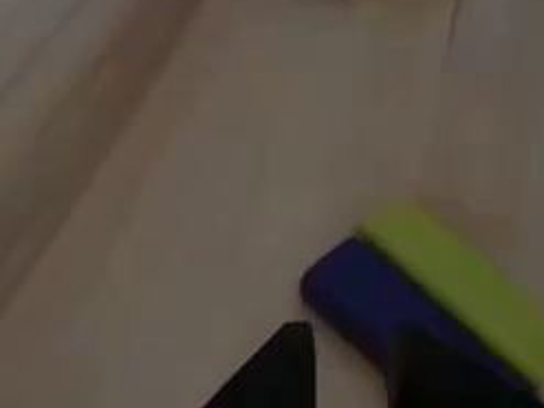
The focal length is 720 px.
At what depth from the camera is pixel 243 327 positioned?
22.0cm

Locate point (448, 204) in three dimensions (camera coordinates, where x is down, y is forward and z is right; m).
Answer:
(0.000, 0.266, 0.066)

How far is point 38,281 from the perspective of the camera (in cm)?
22.2

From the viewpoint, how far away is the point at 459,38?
0.34m

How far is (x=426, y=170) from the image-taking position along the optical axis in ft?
0.91

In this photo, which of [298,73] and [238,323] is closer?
[238,323]

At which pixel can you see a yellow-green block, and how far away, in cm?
(470, 294), 22.3 cm

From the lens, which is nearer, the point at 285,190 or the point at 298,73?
the point at 285,190

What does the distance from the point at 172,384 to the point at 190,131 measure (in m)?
0.11

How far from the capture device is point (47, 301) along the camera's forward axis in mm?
218

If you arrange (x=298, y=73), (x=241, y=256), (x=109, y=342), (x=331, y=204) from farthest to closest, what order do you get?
(x=298, y=73) > (x=331, y=204) > (x=241, y=256) > (x=109, y=342)

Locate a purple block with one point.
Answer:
[349,285]

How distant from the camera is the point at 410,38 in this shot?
1.091 ft

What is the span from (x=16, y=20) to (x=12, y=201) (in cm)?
10.0

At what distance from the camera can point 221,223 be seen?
0.25 meters

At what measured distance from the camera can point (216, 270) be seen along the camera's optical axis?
0.766 ft

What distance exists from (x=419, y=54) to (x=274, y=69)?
0.07 m

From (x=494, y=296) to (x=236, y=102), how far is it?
0.417 ft

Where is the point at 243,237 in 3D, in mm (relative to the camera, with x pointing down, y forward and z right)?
(11, 244, -10)
